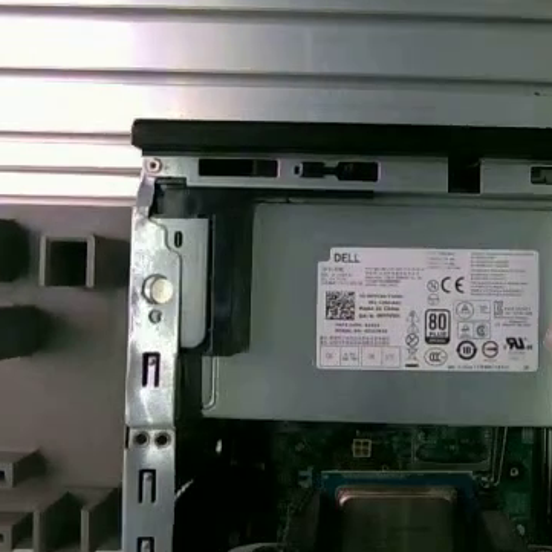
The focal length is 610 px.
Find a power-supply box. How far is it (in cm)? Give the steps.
Location: (393, 305)
Edge pixels: (390, 421), (396, 199)
Span in pixels = sqrt((396 - 390)**2 + (421 - 199)**2) = 222 px
Real span ~ 7.7 cm
Distance = focal length * real span / span in pixels = 610 * 7.7 / 222 = 21.2 cm
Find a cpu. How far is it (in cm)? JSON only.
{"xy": [396, 551], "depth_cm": 14.7}
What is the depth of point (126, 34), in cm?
37.5
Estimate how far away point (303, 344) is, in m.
0.21
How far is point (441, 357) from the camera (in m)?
0.21
